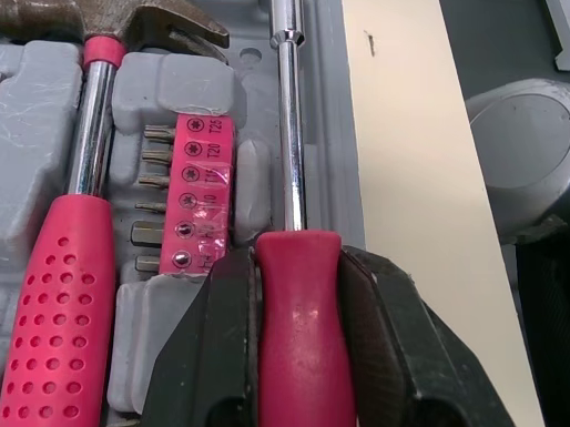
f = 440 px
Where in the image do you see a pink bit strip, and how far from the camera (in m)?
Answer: <190, 195>, 0.11 metres
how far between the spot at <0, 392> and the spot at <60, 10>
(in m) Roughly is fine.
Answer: 0.11 metres
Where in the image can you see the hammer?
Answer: <79, 261>
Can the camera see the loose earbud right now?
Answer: no
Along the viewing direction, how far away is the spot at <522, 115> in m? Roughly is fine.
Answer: 0.24 metres
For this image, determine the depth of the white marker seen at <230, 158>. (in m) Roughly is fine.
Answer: not in this picture
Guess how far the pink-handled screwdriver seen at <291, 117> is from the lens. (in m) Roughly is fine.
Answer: 0.11 metres
